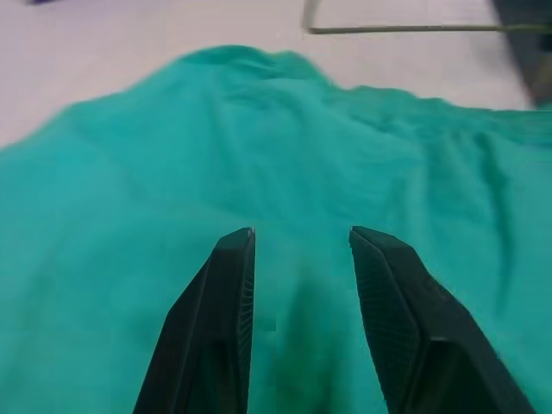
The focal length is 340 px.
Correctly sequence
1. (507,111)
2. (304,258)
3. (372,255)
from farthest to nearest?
(507,111)
(304,258)
(372,255)

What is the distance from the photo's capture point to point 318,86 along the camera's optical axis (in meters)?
0.250

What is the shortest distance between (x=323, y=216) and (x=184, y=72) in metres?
0.166

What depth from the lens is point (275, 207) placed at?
179 mm

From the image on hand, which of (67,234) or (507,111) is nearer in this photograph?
(67,234)

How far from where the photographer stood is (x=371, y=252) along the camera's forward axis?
0.084 metres

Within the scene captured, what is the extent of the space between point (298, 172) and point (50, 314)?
5.30 inches

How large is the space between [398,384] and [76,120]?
0.217 meters

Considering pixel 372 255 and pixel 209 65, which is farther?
pixel 209 65

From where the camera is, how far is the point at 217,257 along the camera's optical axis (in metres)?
0.080

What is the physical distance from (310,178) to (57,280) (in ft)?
0.429

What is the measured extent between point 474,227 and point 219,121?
162mm

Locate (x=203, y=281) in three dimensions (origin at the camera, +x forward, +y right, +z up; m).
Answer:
(0.073, -0.016, -0.016)

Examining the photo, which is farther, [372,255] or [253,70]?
[253,70]

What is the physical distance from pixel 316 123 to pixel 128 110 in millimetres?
123

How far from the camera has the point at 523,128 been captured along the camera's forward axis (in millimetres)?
243

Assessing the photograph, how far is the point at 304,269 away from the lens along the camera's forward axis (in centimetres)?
14.9

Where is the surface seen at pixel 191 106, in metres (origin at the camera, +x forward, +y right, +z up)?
(0.231, -0.058, 0.070)

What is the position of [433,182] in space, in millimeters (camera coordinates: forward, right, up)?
(205, 95, 16)

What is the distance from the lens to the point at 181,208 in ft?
0.578

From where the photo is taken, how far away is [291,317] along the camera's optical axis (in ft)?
0.433

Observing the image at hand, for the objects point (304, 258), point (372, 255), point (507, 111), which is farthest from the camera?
point (507, 111)

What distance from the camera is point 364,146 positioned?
0.197m
